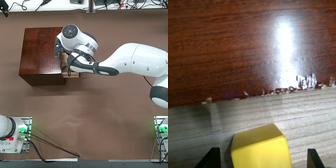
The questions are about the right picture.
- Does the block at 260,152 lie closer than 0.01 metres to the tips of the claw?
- no
